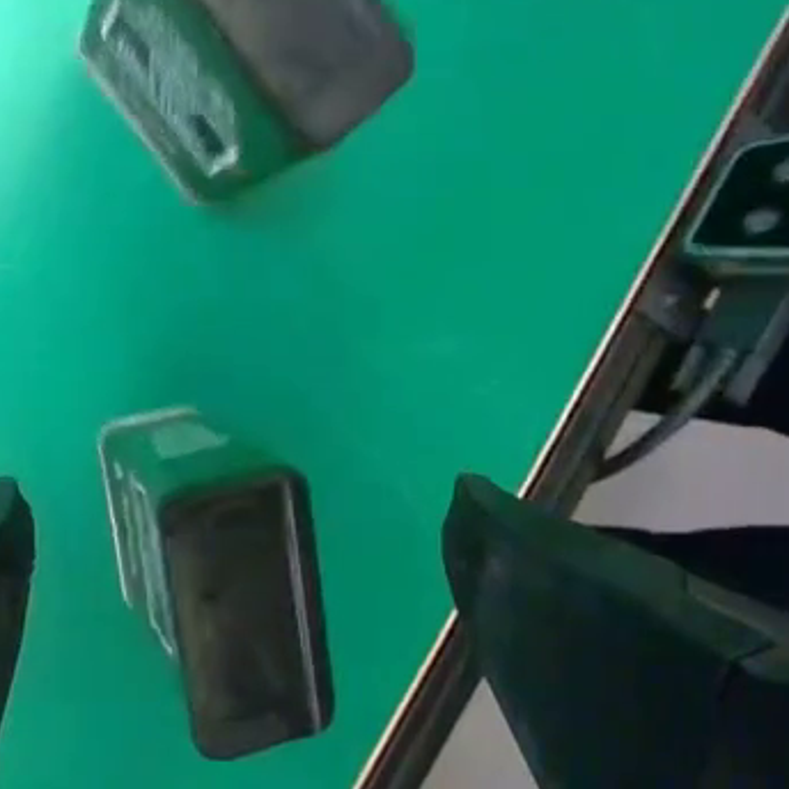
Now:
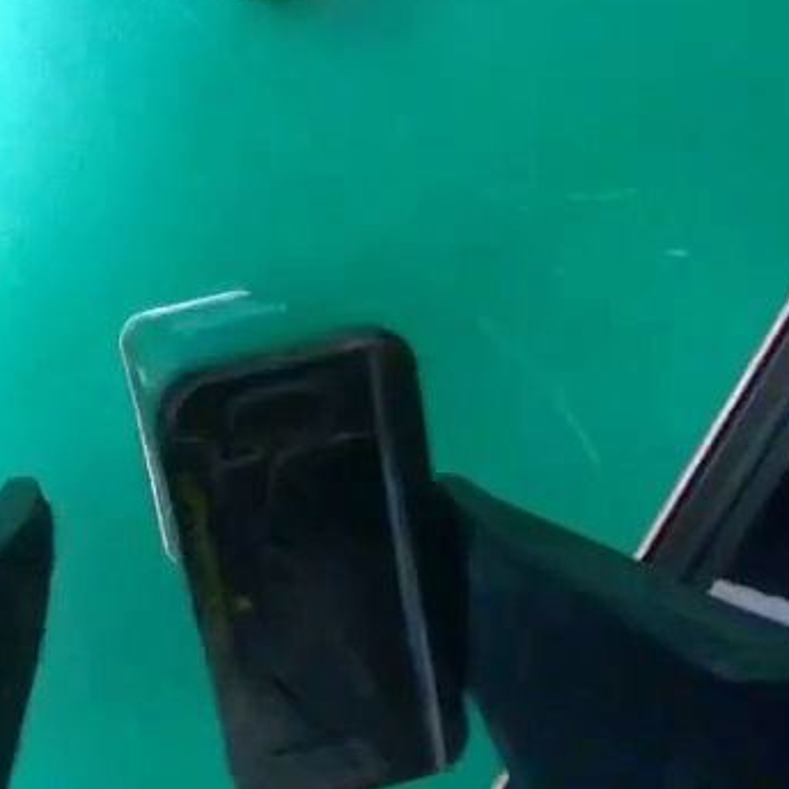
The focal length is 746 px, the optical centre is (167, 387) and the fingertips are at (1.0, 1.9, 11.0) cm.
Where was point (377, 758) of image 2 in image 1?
[282, 725]
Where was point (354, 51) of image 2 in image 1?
[276, 247]
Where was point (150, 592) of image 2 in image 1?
[108, 624]
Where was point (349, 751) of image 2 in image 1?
[267, 721]
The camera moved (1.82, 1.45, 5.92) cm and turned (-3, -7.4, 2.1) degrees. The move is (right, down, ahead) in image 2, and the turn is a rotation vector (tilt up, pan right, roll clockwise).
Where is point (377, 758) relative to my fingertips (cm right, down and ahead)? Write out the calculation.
Match in image 1: (282, 725)
Lens distortion: small
With the camera's turn undone = (282, 725) rotated by (3, 7.4, -2.1) degrees = (391, 682)
Disparity in y = 682 − 758 = -76 px
Pixels from centre = 682 − 387 = 295 px
Depth = (focal length × move down − pixels from centre × move ahead) ÷ disparity = (746 × 1.45 − 295 × 5.92) ÷ (-76) = (1081.7 − 1746.4) ÷ (-76) = -664.7 ÷ (-76) = 8.7 cm
Right of the camera = (x − centre x) × depth ÷ focal length = (377 − 167) × 8.7 ÷ 746 = 2.4 cm
Down from the camera = (y − centre y) × depth ÷ focal length = (758 − 387) × 8.7 ÷ 746 = 4.3 cm
Offset = (right, down, depth) − fingertips = (2.4, 4.3, 8.7) − (1.0, 1.9, 11.0) = (1.4, 2.4, -2.3) cm
Between the fingers? maybe
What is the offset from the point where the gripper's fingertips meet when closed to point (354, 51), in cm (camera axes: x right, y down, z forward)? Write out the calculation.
Match in image 1: (276, 247)
Lens distortion: small
With the camera's turn undone = (276, 247) rotated by (3, 7.4, -2.1) degrees = (373, 196)
Disparity in y = 196 − 51 = 145 px
Pixels from centre = 196 − 387 = -191 px
Depth = (focal length × move down − pixels from centre × move ahead) ÷ disparity = (746 × 1.45 − (-191) × 5.92) ÷ 145 = (1081.7 − (-1130.72)) ÷ 145 = 2212.42 ÷ 145 = 15.3 cm
Right of the camera = (x − centre x) × depth ÷ focal length = (354 − 167) × 15.3 ÷ 746 = 3.8 cm
Down from the camera = (y − centre y) × depth ÷ focal length = (51 − 387) × 15.3 ÷ 746 = -6.9 cm
Offset = (right, down, depth) − fingertips = (3.8, -6.9, 15.3) − (1.0, 1.9, 11.0) = (2.8, -8.8, 4.3) cm
Between the fingers? no
